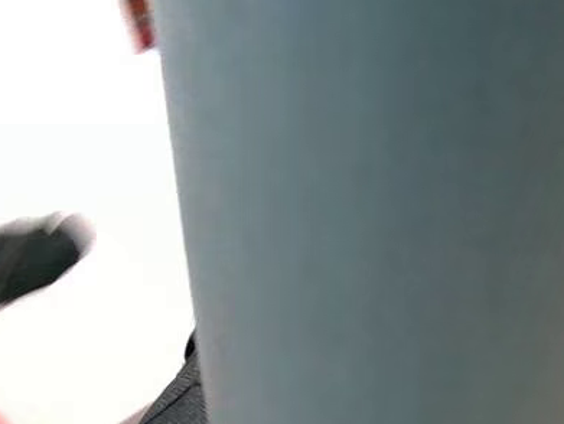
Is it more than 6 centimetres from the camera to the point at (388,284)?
nope

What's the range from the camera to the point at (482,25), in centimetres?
4.1 centimetres

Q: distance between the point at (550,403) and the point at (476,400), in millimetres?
6 millimetres

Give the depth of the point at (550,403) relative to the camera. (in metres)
0.047 metres

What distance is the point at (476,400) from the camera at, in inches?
1.9 inches

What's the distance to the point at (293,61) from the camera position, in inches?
1.7 inches

